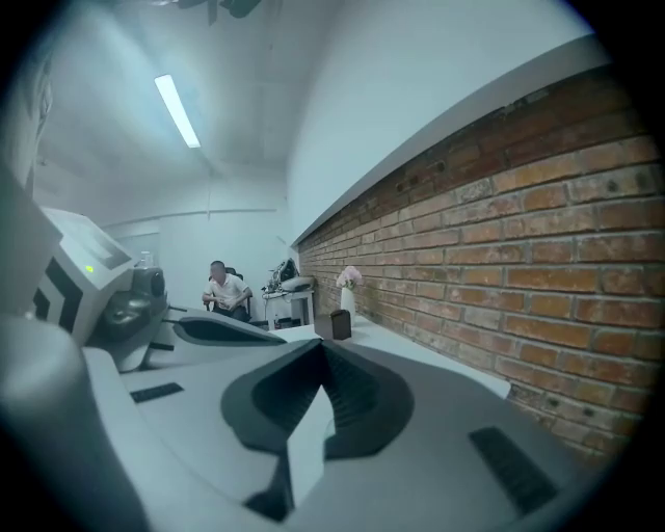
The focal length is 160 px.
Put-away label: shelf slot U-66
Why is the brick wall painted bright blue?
The brick wall isn't blue; its bricks are reddish-brown and orange.
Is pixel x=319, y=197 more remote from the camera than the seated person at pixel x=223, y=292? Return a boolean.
False
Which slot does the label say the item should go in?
Slot U-66
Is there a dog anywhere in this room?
No, there is no dog in view.
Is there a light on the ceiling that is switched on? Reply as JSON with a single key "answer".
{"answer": "yes"}
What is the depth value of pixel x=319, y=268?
Around 1.62 m.
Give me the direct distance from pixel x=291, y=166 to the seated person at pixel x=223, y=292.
Around 1.98 m.
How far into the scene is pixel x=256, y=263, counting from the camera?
Around 2.48 m.
